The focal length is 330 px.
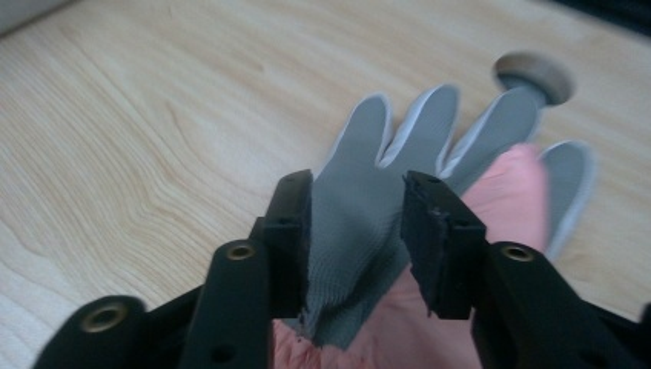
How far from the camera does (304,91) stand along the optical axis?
206 millimetres

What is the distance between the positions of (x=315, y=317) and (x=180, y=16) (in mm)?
242

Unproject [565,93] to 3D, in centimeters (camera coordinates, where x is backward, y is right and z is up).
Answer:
(-20.7, 15.1, 5.7)

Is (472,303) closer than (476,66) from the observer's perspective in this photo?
Yes

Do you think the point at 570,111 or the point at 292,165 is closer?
the point at 292,165

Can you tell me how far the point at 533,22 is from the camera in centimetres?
24.1

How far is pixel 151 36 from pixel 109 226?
0.143 m

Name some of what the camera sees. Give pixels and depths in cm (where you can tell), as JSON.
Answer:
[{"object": "pink glove", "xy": [510, 185]}, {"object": "grey glove", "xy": [361, 208], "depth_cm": 11.5}]

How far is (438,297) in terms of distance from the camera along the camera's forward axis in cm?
7.5

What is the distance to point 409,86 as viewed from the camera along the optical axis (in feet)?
0.684

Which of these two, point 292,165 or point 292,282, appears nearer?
point 292,282

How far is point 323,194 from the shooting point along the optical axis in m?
0.124

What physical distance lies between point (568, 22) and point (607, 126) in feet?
0.320

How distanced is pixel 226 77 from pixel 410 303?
17.1cm

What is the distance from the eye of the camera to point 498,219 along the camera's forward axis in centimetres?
13.8

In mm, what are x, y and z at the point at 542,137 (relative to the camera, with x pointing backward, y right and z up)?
(-190, 125, 27)

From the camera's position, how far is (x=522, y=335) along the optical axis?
0.168ft

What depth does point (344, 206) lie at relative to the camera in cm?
11.7
